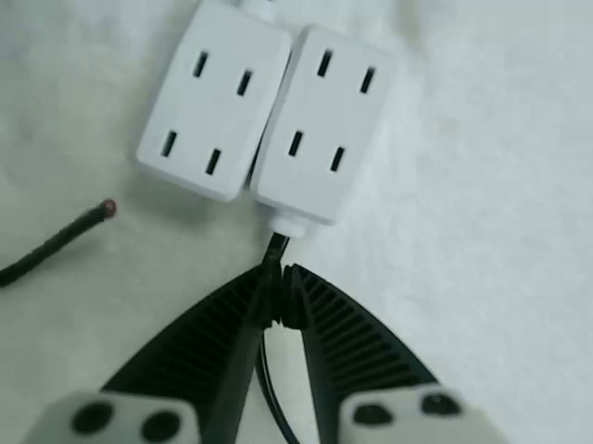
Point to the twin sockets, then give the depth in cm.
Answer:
[320, 120], 11.1 cm

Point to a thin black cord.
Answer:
(274, 248)

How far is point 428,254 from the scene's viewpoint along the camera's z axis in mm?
140

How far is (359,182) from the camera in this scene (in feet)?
0.371

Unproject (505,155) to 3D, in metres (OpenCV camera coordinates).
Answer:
(0.069, -0.019, 0.136)

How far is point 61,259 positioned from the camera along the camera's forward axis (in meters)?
0.134

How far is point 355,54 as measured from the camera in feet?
0.361

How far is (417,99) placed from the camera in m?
0.132

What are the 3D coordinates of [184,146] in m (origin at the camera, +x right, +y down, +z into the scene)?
(-0.028, -0.018, 0.111)

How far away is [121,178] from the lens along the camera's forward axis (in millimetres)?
131

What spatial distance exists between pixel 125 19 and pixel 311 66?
56 millimetres

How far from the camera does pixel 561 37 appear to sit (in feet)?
0.428

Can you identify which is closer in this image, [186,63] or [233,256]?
[186,63]

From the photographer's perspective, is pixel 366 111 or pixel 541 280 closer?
pixel 366 111

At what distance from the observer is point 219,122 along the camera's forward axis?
0.362ft

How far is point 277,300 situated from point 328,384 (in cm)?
4.5

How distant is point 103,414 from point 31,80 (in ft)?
0.330

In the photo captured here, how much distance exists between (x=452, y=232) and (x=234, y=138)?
0.256ft
